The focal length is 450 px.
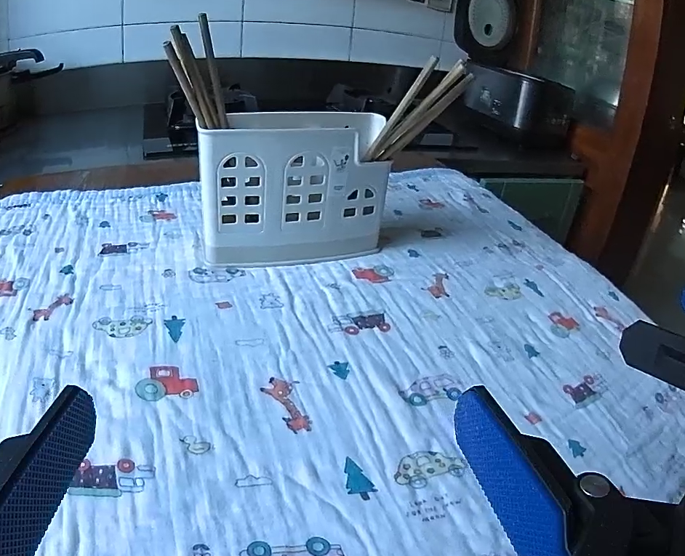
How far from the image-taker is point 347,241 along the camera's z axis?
47.8 cm

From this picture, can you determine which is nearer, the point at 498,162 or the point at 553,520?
the point at 553,520

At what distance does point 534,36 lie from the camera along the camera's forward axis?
1.221 m

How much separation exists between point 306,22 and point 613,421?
1217mm

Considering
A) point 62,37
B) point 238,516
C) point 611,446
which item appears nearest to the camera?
point 238,516

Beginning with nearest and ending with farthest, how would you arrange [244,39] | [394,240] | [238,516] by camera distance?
[238,516], [394,240], [244,39]

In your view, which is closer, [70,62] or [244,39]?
[70,62]

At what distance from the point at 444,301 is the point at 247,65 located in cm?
98.2

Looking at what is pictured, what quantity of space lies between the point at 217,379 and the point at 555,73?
4.570 feet

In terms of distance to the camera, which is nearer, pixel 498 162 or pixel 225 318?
pixel 225 318

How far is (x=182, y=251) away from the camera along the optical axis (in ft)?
1.494

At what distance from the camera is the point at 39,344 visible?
1.000 feet

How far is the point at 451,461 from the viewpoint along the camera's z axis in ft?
0.920

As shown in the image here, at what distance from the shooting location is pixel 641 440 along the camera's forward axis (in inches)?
11.87

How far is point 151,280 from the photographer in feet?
1.329

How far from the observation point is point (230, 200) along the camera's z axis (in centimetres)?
40.8

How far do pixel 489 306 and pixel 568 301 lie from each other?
11.3 cm

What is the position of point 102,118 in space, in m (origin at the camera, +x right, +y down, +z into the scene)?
(-0.573, -0.391, 0.925)

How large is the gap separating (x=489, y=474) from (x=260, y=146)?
0.348 metres

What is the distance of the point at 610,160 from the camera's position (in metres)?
1.051

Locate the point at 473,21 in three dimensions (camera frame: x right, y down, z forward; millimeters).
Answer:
(411, -742, 1130)

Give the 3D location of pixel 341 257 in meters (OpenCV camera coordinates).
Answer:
(-0.001, -0.022, 0.482)

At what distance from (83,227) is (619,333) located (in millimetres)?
632
